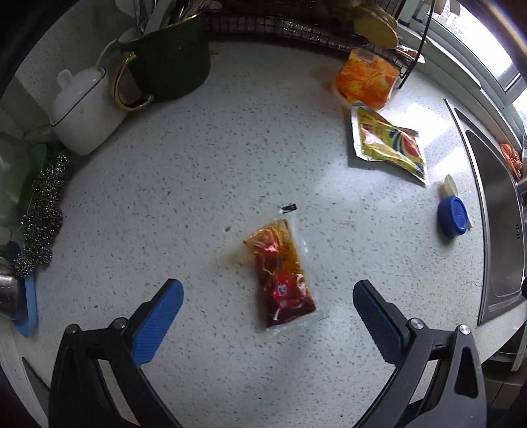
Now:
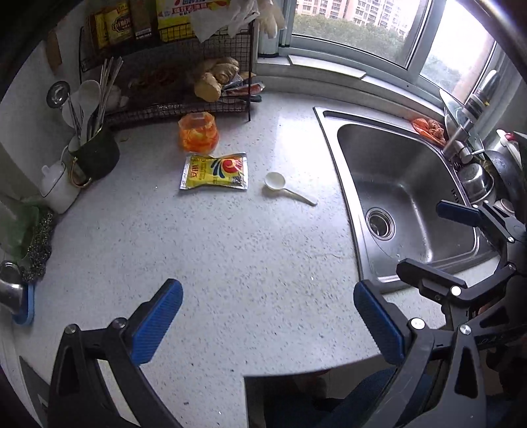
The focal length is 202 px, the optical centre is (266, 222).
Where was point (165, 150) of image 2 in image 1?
[301, 82]
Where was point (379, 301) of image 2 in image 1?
on the gripper
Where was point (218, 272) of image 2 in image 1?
[404, 301]
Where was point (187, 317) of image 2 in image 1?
[357, 364]
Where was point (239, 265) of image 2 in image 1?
[423, 291]
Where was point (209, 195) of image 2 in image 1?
[389, 178]
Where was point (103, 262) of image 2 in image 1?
[186, 270]
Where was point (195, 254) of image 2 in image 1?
[381, 273]
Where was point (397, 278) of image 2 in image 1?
[494, 309]
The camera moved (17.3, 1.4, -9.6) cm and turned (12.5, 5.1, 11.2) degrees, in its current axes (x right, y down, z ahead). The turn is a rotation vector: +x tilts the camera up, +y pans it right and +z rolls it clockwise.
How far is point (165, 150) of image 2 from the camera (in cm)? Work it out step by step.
Same point in image 1: (301, 82)
Lens distortion: too large to triangulate
Estimated depth ~ 30.8 cm
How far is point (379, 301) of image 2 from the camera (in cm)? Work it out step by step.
Same point in image 1: it moves with the camera, so can't triangulate
Estimated depth ~ 7.9 cm
